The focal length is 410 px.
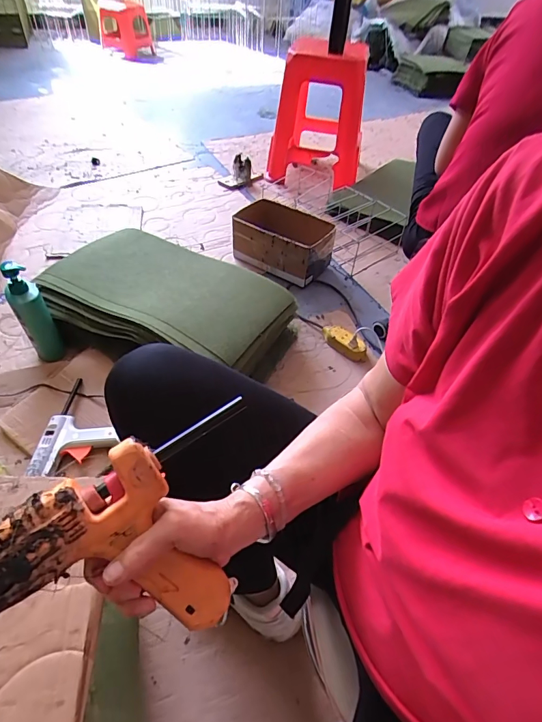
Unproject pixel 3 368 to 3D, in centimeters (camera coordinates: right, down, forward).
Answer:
(-64.0, 1.9, 98.8)

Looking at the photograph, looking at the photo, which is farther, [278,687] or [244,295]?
[244,295]

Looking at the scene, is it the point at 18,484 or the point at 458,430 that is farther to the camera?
the point at 18,484

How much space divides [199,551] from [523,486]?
0.231 metres

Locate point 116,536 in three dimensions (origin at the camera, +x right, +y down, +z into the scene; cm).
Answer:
(-11.3, 12.8, 30.1)

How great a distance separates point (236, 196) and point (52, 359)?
97.1 cm

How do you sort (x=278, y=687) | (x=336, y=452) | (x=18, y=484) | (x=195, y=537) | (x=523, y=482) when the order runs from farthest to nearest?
(x=278, y=687)
(x=18, y=484)
(x=336, y=452)
(x=195, y=537)
(x=523, y=482)

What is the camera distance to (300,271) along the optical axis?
4.007 feet

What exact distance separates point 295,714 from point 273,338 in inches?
27.26

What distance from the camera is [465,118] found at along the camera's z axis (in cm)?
90.1

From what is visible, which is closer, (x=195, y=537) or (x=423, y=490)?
(x=423, y=490)

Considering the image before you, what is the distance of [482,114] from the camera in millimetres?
780

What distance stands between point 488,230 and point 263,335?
2.344 feet

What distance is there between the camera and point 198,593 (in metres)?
0.326

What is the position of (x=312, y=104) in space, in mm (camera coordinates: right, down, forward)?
(180, -1103, 1771)

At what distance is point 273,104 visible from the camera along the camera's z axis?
219.8cm

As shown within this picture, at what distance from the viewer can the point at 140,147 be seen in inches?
70.33

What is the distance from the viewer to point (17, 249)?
50.48 inches

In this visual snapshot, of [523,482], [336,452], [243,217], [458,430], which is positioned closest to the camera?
[523,482]

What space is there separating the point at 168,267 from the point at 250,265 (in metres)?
0.345

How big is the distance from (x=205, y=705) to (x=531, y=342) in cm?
68.3

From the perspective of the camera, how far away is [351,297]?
1.258 metres

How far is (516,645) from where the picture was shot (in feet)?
0.721
